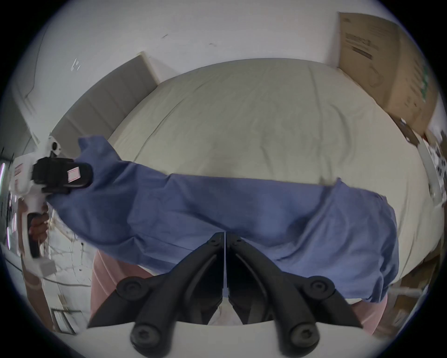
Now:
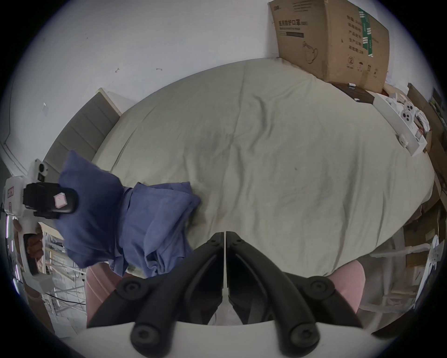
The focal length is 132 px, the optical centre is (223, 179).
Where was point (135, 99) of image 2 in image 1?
[178, 70]
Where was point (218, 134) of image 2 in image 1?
[303, 135]
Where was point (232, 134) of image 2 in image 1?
[319, 141]
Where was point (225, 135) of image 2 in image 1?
[312, 140]
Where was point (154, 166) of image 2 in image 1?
[218, 149]
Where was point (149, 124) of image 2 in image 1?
[202, 97]
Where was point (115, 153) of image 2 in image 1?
[154, 121]
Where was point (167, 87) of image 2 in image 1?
[218, 65]
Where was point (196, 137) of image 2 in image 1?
[277, 130]
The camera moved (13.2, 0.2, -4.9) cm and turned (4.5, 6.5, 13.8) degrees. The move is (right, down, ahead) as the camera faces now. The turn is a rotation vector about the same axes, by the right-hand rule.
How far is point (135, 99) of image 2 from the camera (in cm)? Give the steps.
Match in image 1: (178, 70)
Lens distortion: too large to triangulate
Depth by eye: about 88.2 cm
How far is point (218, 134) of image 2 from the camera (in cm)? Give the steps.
Match in image 1: (303, 135)
Lens distortion: too large to triangulate
Depth by eye: about 31.5 cm
